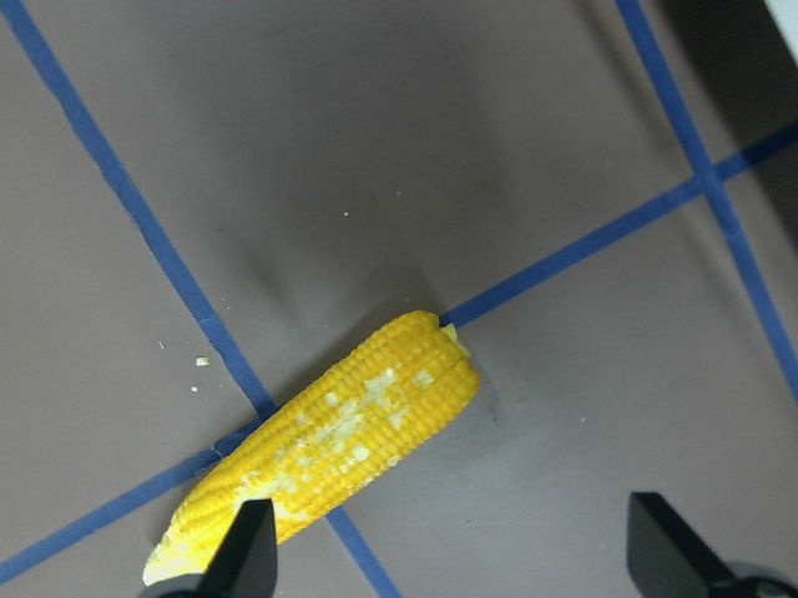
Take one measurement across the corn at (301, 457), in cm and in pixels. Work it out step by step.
Actual span ≈ 4.8 cm
Opposite edges: (271, 418), (338, 505)
Span in the image = √((338 - 271)² + (505 - 418)²) = 110 px
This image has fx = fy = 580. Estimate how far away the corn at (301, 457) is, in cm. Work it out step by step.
Depth = focal length × actual span / span in the image = 580 × 4.8 / 110 = 25.3 cm
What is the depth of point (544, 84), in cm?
26.7
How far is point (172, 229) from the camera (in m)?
0.266
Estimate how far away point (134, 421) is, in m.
0.280
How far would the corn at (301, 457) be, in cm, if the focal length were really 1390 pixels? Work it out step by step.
Depth = focal length × actual span / span in the image = 1390 × 4.8 / 110 = 60.7 cm
